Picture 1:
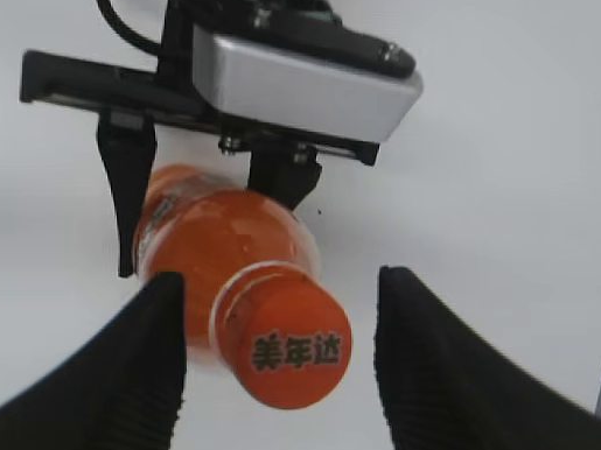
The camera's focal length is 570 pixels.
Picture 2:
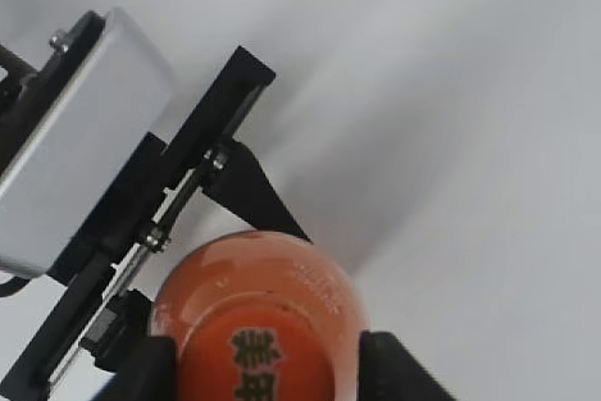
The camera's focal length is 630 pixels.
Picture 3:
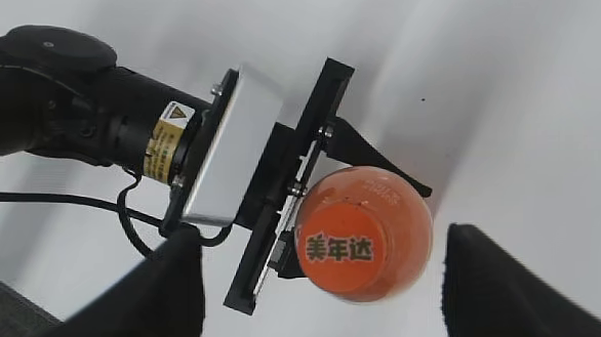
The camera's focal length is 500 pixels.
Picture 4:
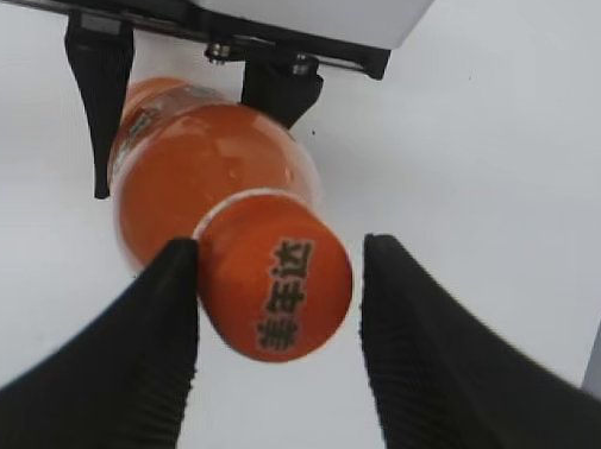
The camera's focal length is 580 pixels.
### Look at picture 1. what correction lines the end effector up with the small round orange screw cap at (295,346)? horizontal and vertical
Right: 0.3 cm; down: 1.6 cm.

